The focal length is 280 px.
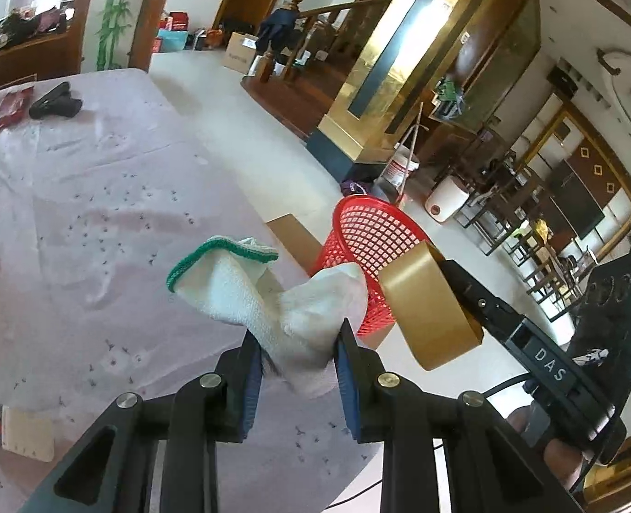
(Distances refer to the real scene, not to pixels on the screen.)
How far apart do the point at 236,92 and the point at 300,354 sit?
3004 mm

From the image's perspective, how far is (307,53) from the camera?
2.683 m

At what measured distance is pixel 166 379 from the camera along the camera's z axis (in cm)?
18.9

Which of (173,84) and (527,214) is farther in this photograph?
(527,214)

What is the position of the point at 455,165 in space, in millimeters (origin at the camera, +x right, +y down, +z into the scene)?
(1634, -1035, 2858)

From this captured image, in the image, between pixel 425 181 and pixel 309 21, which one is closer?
pixel 309 21

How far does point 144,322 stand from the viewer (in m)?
0.209

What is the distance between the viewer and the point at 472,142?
2.722 meters

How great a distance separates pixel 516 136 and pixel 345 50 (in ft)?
10.730

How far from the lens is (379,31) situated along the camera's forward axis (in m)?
1.423

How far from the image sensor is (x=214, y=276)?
11.1cm

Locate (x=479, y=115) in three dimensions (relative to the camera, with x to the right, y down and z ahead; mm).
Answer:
(2457, -2057, 3270)

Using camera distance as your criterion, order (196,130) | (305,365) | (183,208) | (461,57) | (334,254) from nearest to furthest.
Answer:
1. (305,365)
2. (183,208)
3. (334,254)
4. (196,130)
5. (461,57)

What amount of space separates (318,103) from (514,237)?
3.256 meters

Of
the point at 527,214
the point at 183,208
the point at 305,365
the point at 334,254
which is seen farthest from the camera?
the point at 527,214

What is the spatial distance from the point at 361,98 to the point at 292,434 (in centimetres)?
200.4

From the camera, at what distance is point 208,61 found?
9.180 ft

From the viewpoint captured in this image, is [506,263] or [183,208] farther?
[506,263]

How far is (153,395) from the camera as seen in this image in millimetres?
176

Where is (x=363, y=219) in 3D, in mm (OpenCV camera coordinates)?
(82, -63, 473)

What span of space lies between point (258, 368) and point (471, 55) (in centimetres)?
314.5

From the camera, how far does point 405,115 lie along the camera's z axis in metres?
1.814

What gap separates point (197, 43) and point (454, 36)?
11.465ft
